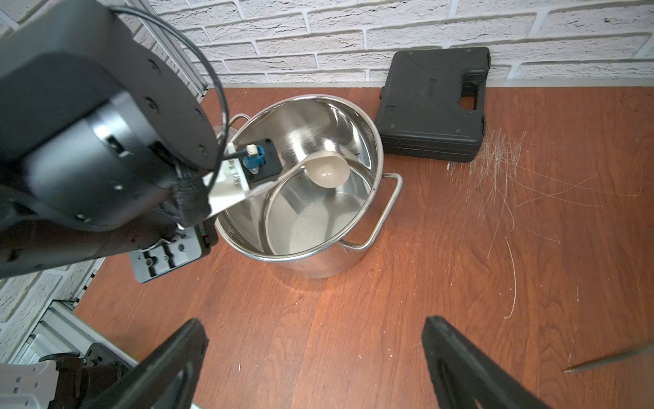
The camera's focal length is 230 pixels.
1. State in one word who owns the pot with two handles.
Unknown
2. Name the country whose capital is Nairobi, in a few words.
Kenya
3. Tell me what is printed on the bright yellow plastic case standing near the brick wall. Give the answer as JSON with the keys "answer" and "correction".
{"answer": null, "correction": "The plastic case near the brick wall is black, not bright yellow, and no printing can be made out on it."}
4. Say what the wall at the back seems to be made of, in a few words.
White-painted brick
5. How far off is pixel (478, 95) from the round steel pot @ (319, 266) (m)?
0.433
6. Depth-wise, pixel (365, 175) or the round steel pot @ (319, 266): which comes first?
round steel pot @ (319, 266)
